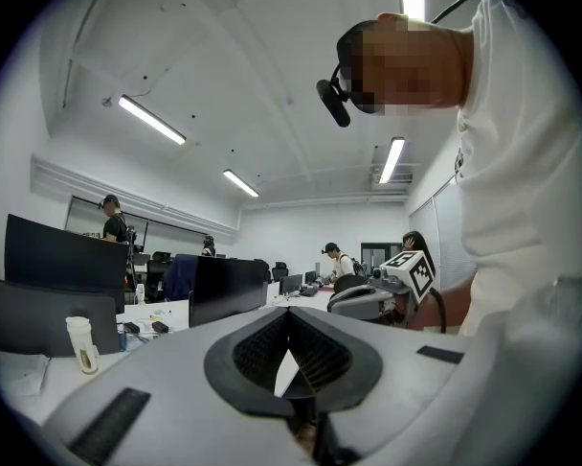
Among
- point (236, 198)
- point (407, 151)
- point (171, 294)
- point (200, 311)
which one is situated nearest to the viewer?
point (200, 311)

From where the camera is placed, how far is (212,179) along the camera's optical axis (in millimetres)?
3787

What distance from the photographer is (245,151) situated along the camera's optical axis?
2.88 m

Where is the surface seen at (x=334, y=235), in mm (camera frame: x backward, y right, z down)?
(-3623, 1119, 62)

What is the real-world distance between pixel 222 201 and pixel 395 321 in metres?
4.80

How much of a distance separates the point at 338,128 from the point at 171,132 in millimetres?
2802

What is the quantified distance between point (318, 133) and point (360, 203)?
2066mm

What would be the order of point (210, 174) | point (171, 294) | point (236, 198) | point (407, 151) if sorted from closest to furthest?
point (171, 294), point (407, 151), point (210, 174), point (236, 198)

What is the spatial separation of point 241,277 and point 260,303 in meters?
0.37

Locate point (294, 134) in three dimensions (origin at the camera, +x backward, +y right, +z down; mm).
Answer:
(-2432, 73, -1871)

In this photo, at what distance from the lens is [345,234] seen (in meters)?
3.54

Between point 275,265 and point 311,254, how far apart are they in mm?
1073

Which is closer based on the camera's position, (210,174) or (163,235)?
(163,235)

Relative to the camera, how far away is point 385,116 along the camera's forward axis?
1.87 m

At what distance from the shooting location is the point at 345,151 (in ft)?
9.17

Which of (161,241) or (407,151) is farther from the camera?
(161,241)

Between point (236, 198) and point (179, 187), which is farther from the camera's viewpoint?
point (236, 198)

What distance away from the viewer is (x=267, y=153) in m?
2.96

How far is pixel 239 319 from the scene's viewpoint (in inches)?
3.15

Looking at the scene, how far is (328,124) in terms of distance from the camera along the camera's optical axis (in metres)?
2.19

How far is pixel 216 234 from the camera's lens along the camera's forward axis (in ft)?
14.40

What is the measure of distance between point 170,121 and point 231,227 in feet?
10.51

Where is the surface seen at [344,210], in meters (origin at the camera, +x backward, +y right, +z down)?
(-3.683, 1.410, -0.596)
